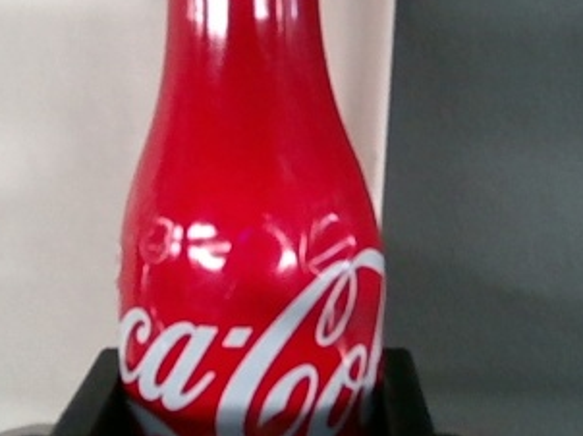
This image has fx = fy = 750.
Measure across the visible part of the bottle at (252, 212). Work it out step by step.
Real span ~ 4.2 cm
Edge pixels: (126, 212), (373, 212)
Span in the image = 373 - 126 = 247 px
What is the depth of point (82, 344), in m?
0.213
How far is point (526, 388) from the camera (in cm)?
21.2
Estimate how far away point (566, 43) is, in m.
0.191
